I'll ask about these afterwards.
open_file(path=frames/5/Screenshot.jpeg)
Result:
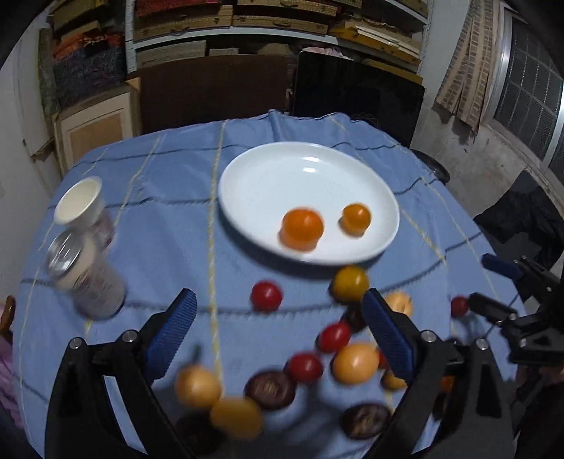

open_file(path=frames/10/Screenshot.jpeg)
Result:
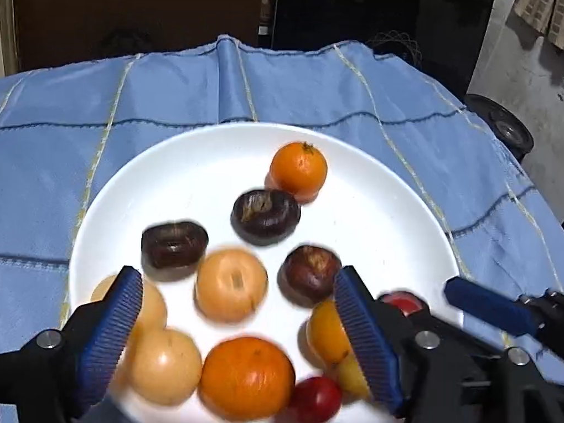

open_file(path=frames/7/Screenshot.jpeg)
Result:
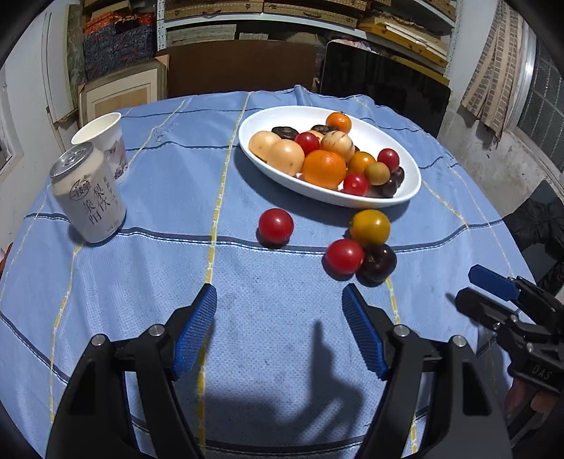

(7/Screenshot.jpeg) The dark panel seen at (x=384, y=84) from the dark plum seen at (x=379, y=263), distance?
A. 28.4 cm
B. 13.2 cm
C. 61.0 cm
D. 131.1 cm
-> D.
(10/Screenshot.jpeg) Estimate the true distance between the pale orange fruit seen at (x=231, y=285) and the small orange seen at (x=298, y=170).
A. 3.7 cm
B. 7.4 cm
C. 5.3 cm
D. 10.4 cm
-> D.
